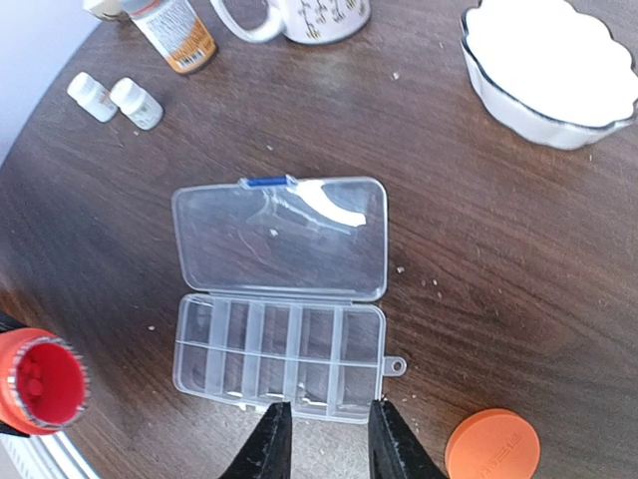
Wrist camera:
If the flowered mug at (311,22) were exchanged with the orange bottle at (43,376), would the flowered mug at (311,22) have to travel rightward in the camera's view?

No.

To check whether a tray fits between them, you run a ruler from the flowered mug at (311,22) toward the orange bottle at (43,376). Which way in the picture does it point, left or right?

Left.

